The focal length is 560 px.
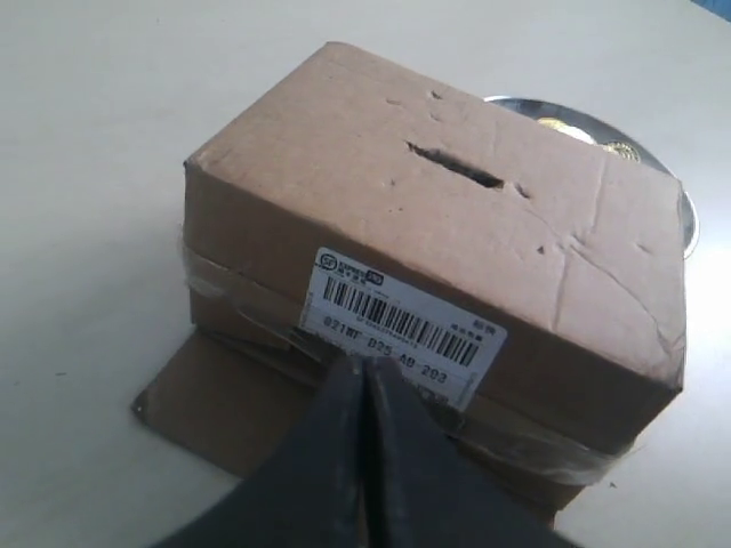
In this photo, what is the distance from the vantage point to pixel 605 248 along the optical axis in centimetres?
22.8

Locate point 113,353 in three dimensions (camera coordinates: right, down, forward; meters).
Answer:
(-0.119, 0.050, 0.270)

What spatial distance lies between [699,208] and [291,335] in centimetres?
37.0

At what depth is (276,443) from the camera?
0.829 feet

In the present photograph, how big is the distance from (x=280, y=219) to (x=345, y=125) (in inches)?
2.55

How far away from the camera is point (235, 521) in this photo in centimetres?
6.2

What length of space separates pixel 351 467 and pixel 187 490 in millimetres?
186

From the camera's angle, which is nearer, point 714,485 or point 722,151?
point 714,485

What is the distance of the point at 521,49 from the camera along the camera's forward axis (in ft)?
1.935

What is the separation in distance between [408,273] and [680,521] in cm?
19.0

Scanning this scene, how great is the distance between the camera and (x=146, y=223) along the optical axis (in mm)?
330

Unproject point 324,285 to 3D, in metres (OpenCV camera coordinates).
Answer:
(-0.015, 0.015, 0.219)

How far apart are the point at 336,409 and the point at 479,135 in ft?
0.662

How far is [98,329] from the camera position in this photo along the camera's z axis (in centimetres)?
27.8

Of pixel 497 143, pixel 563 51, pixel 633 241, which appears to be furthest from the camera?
pixel 563 51

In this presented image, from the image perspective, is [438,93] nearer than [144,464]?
No

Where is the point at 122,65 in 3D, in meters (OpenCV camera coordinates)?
(-0.183, -0.139, 0.432)

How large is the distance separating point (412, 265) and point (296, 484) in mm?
135

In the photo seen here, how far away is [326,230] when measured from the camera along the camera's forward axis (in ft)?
0.678

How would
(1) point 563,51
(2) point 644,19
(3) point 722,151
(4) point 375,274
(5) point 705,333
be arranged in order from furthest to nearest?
1. (2) point 644,19
2. (1) point 563,51
3. (3) point 722,151
4. (5) point 705,333
5. (4) point 375,274

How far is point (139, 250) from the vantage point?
1.035ft

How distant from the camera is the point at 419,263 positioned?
20.2 centimetres

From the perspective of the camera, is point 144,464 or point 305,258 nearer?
point 305,258
